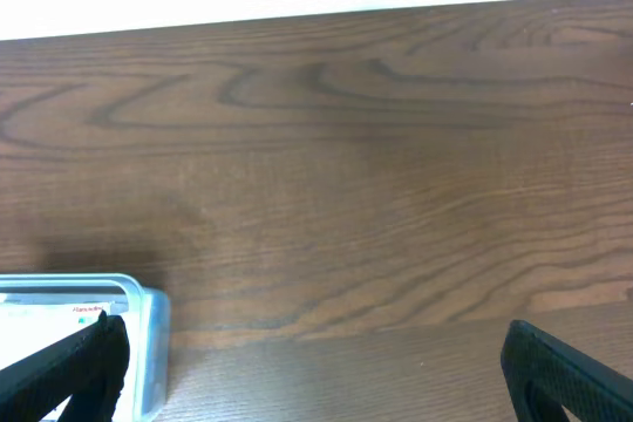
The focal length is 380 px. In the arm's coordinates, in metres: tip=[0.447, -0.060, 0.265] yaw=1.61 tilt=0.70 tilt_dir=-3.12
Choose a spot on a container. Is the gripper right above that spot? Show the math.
Container: at (142, 303)
Spot straight below the gripper: (311, 323)
Error right in the image: about -0.140 m
Error up in the image: about 0.015 m
Image right, in the arm's axes = (cos(yaw), sin(yaw)) = (cos(1.61), sin(1.61)) = (-0.039, 0.999)
Image up, in the arm's axes = (-sin(yaw), cos(yaw)) = (-0.999, -0.039)
Move = error right * image right + error up * image up = -0.140 * (-0.039, 0.999) + 0.015 * (-0.999, -0.039) = (-0.010, -0.140) m
New position = tip + move = (0.447, -0.060) + (-0.010, -0.140) = (0.437, -0.200) m
Distance to move = sqrt((-0.010)^2 + (-0.140)^2) = 0.140 m
Lined up (within 0.02 m)? 0.140 >= 0.02, so no
